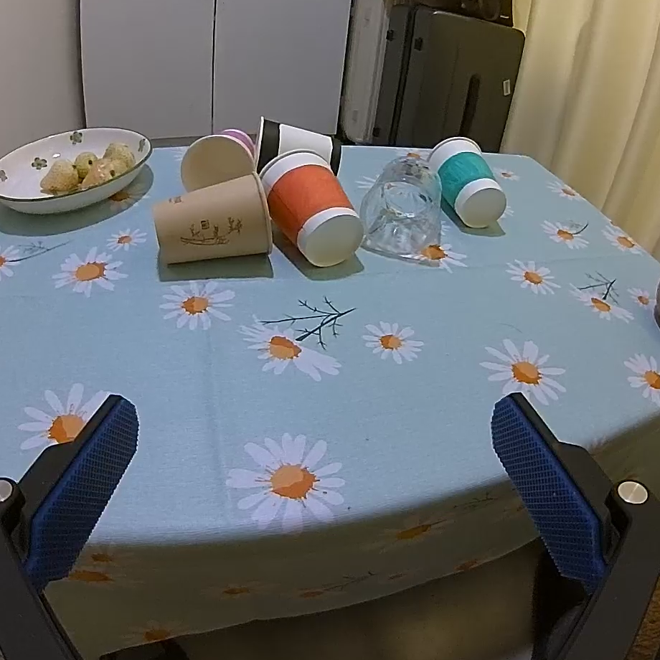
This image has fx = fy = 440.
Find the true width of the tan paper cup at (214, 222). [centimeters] 5.7
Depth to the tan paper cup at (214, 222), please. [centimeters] 33.3
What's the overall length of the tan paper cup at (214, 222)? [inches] 3.5
